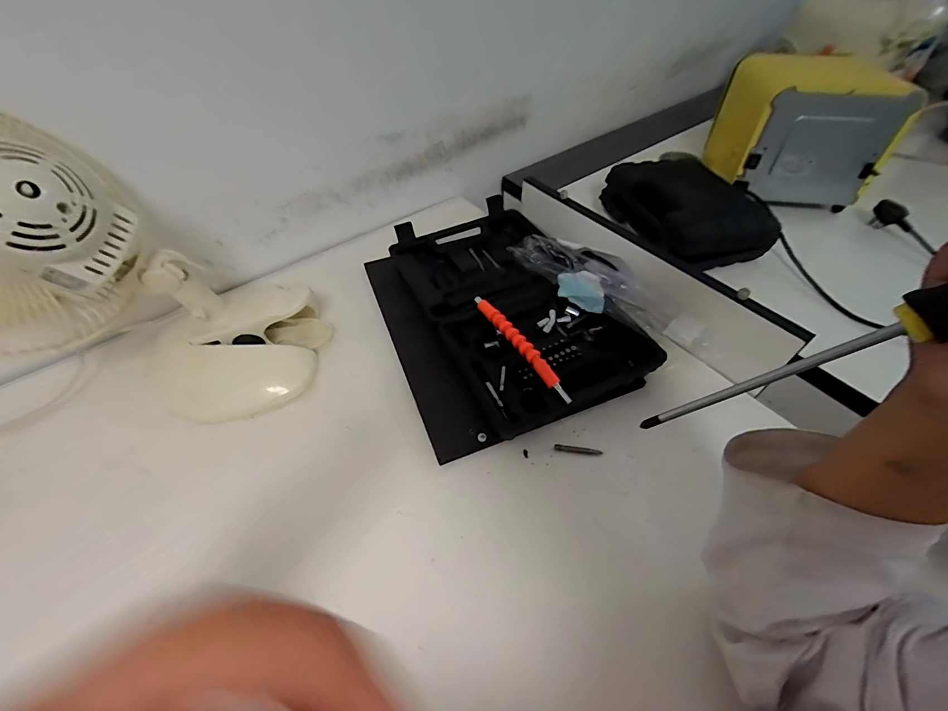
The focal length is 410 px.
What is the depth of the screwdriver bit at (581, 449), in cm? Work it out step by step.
Edges: (553, 447), (602, 453)
Physical size ≈ 5.1 cm
Size in the image = √((602 − 553)² + (453 − 447)²) = 49 px
Distance = focal length × physical size ÷ size in the image = 410 × 5.1 ÷ 49 = 42.7 cm
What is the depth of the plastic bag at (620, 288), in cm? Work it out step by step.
Edges: (509, 249), (703, 327)
Physical size ≈ 25.8 cm
Size in the image = √((703 − 509)² + (327 − 249)²) = 209 px
Distance = focal length × physical size ÷ size in the image = 410 × 25.8 ÷ 209 = 50.6 cm
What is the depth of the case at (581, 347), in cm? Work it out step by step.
Edges: (431, 445), (667, 354)
Physical size ≈ 31.9 cm
Size in the image = √((667 − 431)² + (445 − 354)²) = 253 px
Distance = focal length × physical size ÷ size in the image = 410 × 31.9 ÷ 253 = 51.7 cm
